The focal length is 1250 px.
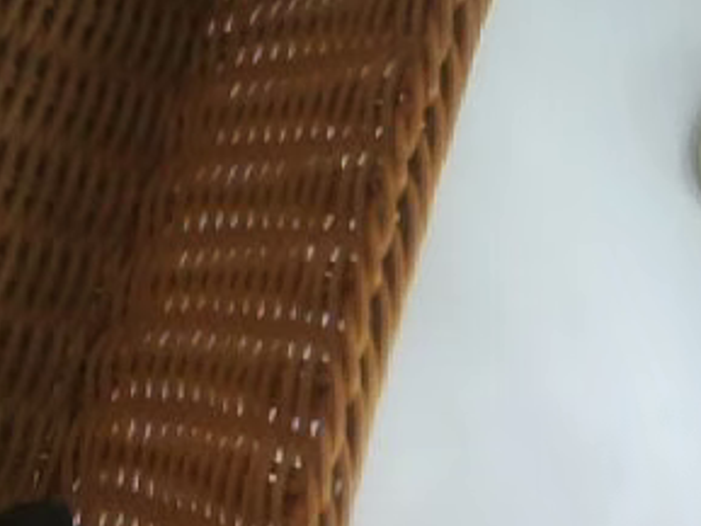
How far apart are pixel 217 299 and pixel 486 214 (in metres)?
0.141

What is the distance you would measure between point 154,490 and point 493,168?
17.6 cm

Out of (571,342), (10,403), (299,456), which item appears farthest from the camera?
(571,342)

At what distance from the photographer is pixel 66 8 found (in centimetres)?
31.1

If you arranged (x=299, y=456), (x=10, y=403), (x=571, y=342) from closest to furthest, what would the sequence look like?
(x=299, y=456) < (x=10, y=403) < (x=571, y=342)

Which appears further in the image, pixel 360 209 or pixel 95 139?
pixel 95 139

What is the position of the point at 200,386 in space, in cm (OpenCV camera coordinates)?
(-3.4, 2.8, 29.0)

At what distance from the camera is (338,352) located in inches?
10.15

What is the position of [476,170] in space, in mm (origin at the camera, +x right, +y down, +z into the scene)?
(42, -30, 412)

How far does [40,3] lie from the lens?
1.007 ft

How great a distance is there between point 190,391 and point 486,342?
5.70 inches

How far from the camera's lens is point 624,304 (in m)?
0.449

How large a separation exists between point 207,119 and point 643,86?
198 millimetres

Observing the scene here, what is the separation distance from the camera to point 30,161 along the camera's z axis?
1.007 feet

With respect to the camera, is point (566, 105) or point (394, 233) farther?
point (566, 105)

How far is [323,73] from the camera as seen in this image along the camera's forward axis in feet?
0.965

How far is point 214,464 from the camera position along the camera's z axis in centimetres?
27.8

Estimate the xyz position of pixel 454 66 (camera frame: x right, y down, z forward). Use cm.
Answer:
(2.2, -4.2, 26.8)

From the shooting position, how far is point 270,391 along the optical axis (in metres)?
0.272

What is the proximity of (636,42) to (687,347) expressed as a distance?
0.381 feet

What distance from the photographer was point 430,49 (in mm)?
266

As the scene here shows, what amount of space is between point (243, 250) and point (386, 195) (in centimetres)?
4.9

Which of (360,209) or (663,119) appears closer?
(360,209)
